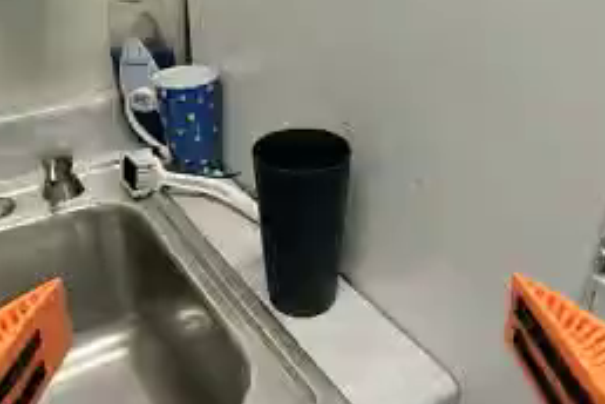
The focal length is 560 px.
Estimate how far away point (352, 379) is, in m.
0.476
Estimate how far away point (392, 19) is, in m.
0.437
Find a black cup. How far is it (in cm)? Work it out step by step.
Location: (315, 229)
Endpoints: (302, 130), (302, 315)
Apparent size = 315 - 130 = 185 px
Actual size ≈ 17.6 cm
Distance from the camera = focal length · actual size / apparent size = 560 · 17.6 / 185 = 53.3 cm
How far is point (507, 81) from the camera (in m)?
0.361
